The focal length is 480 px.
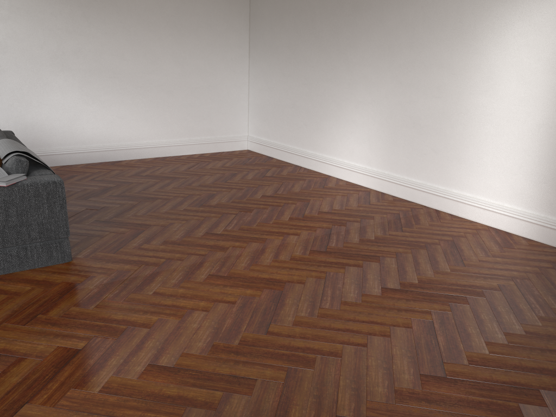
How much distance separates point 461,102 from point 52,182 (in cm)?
387

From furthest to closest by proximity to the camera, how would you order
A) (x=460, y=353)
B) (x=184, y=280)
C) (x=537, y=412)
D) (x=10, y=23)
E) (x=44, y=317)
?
(x=10, y=23) > (x=184, y=280) > (x=44, y=317) > (x=460, y=353) > (x=537, y=412)

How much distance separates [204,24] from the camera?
738 cm

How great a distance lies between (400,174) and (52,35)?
4.80 m

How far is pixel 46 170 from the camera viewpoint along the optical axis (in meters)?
3.66

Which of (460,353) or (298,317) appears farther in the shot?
(298,317)

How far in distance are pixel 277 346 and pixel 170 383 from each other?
622mm

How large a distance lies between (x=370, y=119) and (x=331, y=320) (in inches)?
142

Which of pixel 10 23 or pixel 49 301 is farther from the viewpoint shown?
pixel 10 23

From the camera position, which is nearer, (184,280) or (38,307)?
(38,307)

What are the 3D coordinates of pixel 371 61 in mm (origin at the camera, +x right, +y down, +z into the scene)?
(1121, -1902, 5797)

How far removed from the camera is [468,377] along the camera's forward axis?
2.46 meters

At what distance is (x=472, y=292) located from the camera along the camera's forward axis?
339 cm

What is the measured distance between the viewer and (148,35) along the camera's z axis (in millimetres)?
6953

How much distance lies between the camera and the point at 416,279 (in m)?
3.56

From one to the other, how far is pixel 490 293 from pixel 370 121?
3.12 metres

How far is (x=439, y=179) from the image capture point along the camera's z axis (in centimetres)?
525

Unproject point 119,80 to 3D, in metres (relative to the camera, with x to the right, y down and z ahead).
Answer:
(-2.27, -1.98, 6.89)

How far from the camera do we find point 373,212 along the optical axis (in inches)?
203

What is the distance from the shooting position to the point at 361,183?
6227 millimetres

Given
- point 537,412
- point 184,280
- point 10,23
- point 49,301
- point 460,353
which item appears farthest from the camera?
point 10,23

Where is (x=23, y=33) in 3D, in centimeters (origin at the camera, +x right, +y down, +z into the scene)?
(-322, -234, 607)

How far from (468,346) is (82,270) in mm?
2658
